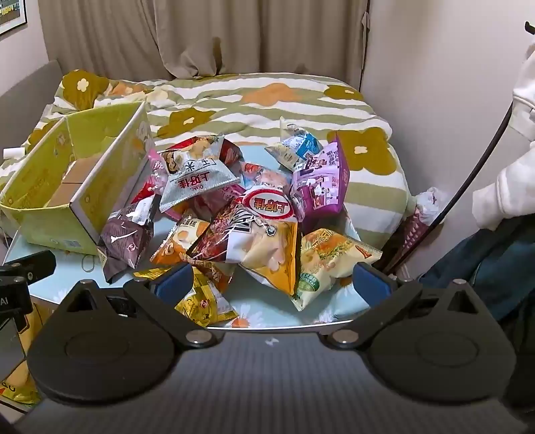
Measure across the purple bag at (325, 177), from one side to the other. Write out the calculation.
Physical span ≈ 8.2 cm
Edges: (292, 185), (349, 172)
Span in the image = √((349 − 292)² + (185 − 172)²) = 58 px
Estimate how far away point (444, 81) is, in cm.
65.3
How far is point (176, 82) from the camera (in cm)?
116.9
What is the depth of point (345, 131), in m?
0.89
